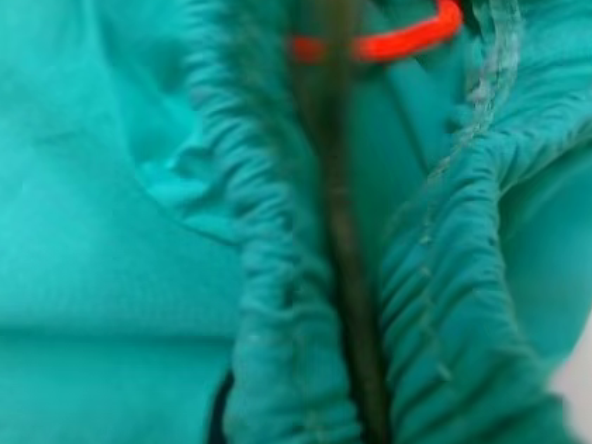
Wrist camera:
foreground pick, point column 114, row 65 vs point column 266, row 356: point column 266, row 356
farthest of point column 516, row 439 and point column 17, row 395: point column 17, row 395
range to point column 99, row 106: 13.1 centimetres
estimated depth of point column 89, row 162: 13.0 centimetres
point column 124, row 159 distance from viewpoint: 12.8 centimetres
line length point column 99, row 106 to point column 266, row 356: 8.1 centimetres
